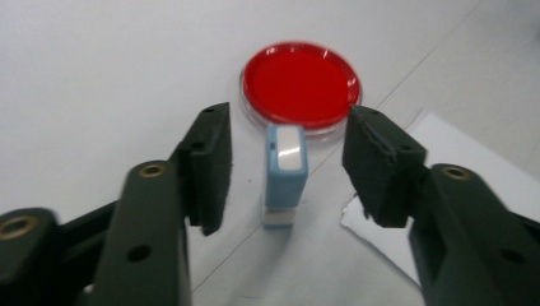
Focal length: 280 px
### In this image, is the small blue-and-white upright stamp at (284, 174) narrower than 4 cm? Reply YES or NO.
YES.

